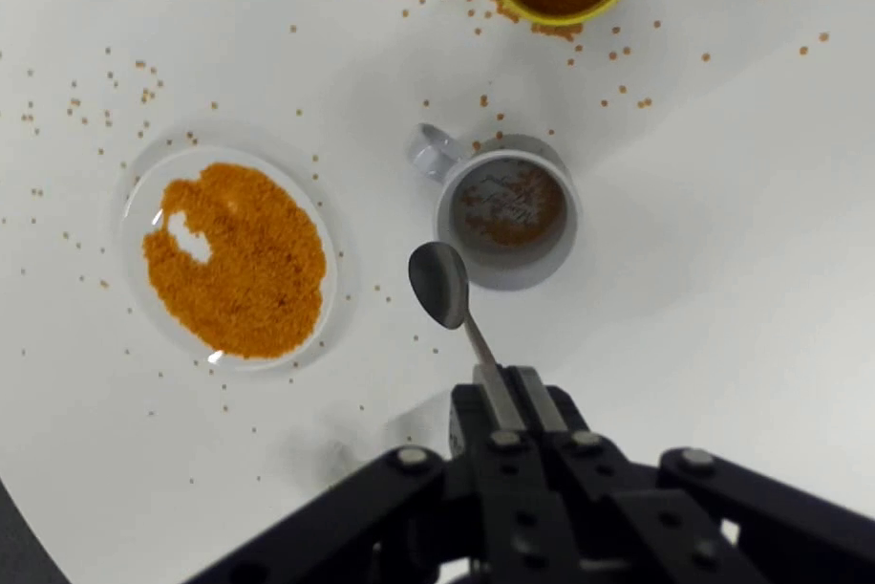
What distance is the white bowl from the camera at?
0.517 meters
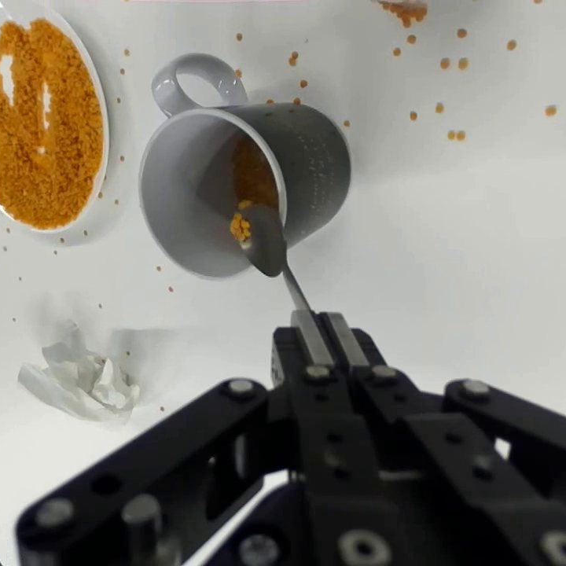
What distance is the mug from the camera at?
0.323 meters
